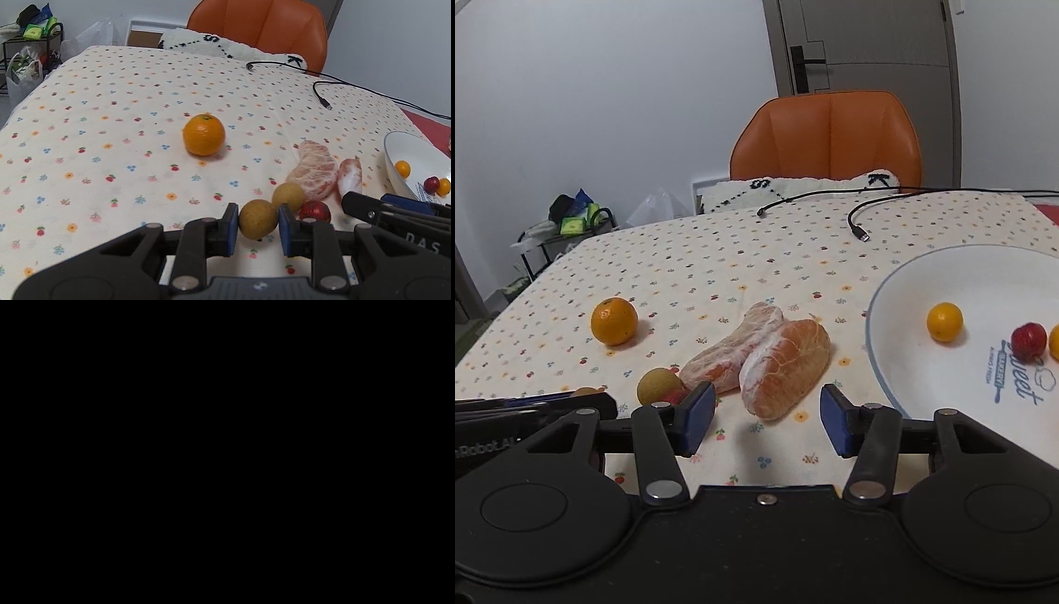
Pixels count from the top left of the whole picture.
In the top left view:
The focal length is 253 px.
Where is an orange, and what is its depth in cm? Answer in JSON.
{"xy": [204, 135], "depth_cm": 21.4}
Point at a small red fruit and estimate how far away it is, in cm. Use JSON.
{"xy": [315, 211], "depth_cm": 18.5}
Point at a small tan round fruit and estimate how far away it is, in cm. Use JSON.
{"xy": [257, 218], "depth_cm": 14.1}
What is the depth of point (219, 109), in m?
0.306
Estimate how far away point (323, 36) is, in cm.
76.4
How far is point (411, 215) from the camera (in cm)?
12.7
